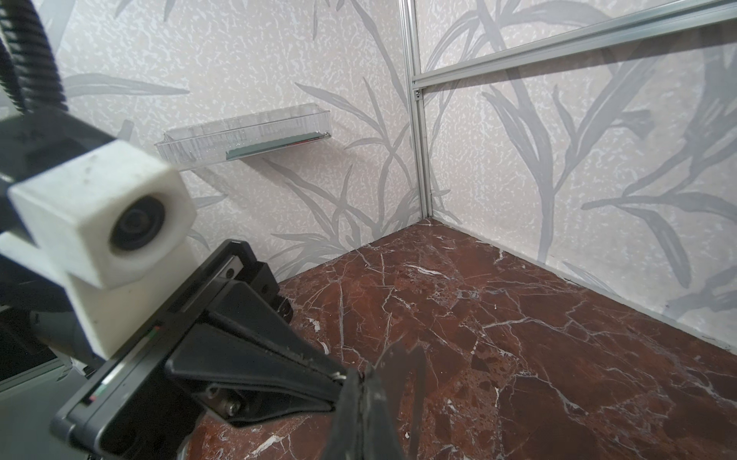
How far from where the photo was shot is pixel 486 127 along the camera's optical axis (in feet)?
2.011

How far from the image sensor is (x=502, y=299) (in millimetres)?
501

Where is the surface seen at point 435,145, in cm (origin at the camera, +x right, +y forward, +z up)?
(23.4, 78.9, 24.8)

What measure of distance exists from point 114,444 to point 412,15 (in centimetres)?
88.3

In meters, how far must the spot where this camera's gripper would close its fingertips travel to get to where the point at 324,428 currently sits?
0.348

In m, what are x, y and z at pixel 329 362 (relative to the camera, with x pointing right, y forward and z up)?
(-0.013, 0.115, -0.054)

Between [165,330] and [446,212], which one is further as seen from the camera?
[446,212]

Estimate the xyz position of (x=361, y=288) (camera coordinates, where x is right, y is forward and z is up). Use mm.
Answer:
(6, 625, -127)

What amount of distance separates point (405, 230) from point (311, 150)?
0.366 meters

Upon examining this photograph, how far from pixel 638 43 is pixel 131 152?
57.7 cm

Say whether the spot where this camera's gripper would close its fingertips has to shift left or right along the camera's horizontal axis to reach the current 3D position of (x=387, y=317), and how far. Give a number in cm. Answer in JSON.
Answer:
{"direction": "right", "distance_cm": 5.8}

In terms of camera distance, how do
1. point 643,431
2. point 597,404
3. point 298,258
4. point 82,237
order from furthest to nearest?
point 298,258, point 597,404, point 643,431, point 82,237

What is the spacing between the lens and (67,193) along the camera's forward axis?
0.212 ft

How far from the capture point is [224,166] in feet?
2.130

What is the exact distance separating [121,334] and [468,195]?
765mm

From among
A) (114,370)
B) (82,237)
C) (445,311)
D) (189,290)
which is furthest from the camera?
(445,311)

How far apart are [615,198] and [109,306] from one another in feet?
2.073

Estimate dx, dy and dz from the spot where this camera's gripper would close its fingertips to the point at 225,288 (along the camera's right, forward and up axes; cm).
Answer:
(-6.6, 3.5, 2.4)

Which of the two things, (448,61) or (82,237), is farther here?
(448,61)

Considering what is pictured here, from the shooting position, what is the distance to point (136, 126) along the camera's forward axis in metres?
0.562

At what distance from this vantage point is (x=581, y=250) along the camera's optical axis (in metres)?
0.511

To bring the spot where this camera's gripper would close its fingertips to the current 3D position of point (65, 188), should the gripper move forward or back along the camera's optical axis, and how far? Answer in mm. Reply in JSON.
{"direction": "back", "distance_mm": 29}

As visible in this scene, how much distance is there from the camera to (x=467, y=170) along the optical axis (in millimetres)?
708

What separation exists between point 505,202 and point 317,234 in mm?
520

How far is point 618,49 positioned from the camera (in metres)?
0.377

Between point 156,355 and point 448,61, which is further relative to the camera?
point 448,61

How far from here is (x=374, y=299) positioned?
22.81 inches
